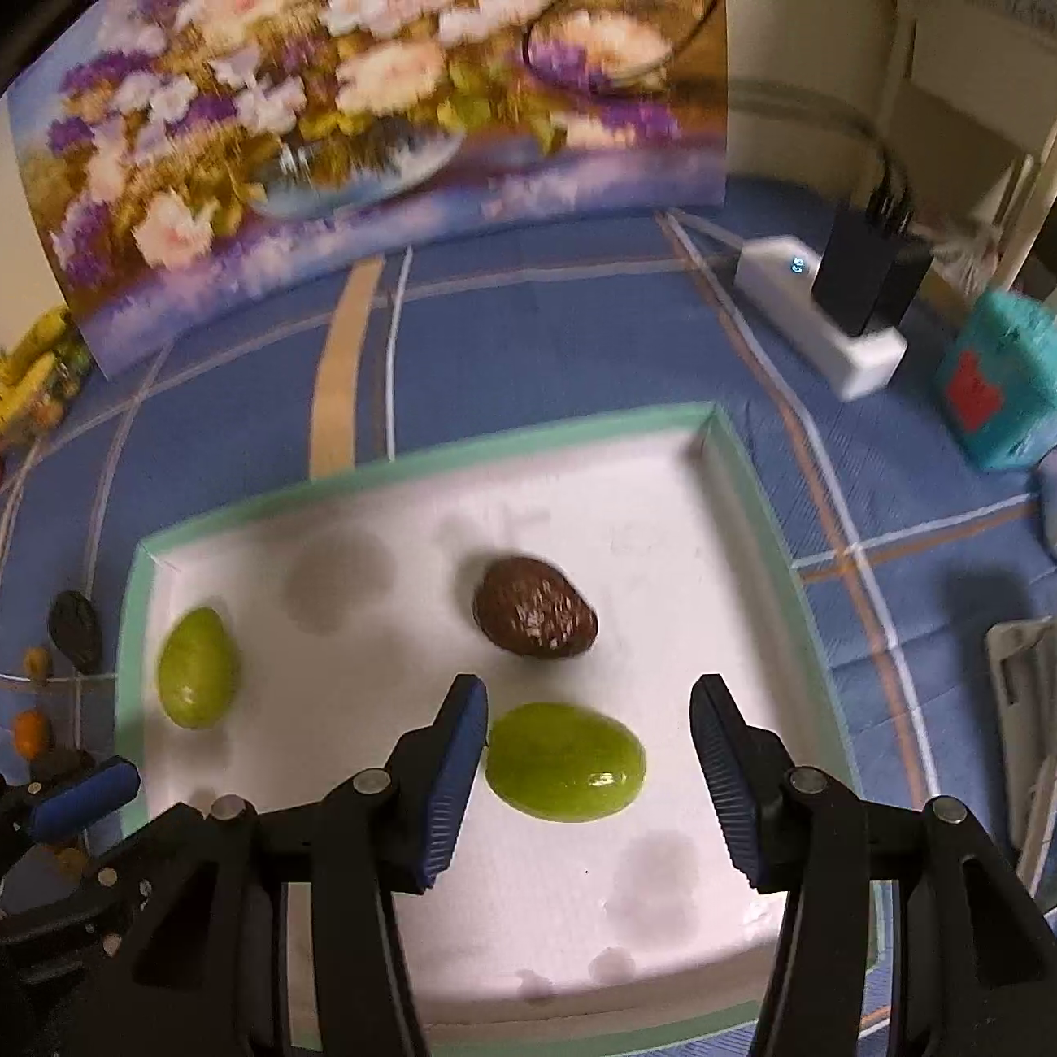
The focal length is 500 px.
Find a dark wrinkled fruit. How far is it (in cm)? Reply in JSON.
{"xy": [530, 611], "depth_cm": 16.9}
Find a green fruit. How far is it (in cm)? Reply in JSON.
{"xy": [201, 658], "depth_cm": 15.6}
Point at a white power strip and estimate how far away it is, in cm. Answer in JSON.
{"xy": [774, 273], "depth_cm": 25.0}
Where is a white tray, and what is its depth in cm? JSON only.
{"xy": [620, 933], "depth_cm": 14.4}
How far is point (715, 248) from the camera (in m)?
0.302
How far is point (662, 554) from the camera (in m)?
0.204
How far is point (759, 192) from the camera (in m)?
0.355
